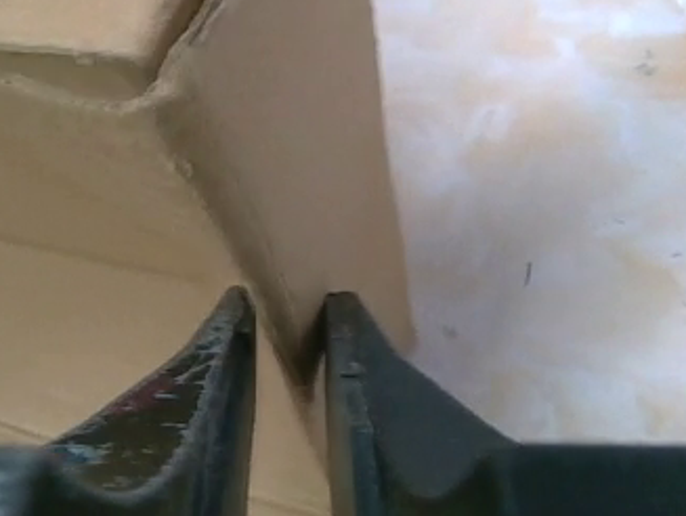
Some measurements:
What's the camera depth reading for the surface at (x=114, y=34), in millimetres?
86
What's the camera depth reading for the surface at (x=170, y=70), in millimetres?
86
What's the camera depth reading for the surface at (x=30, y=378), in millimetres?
263
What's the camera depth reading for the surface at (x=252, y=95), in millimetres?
102
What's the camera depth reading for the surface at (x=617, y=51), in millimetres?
279
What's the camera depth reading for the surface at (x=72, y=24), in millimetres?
87
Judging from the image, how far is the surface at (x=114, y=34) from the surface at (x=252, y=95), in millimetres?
22
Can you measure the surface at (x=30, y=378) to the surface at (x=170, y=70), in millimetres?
204
